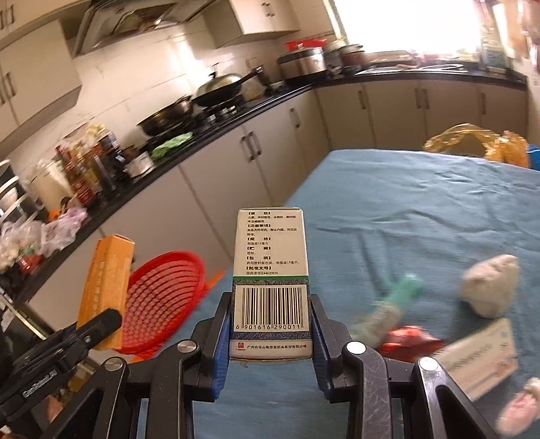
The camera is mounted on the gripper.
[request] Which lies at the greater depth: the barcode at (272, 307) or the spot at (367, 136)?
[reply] The spot at (367, 136) is further away.
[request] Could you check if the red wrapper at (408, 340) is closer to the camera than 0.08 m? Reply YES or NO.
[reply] NO
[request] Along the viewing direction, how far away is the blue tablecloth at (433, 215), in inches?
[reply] Somewhere near 11.5 in.
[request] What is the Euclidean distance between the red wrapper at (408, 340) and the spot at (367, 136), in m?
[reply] Approximately 1.639 m.
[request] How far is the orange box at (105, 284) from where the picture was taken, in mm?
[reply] Close to 167 mm.
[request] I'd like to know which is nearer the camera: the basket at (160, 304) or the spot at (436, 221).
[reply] It's the spot at (436, 221).
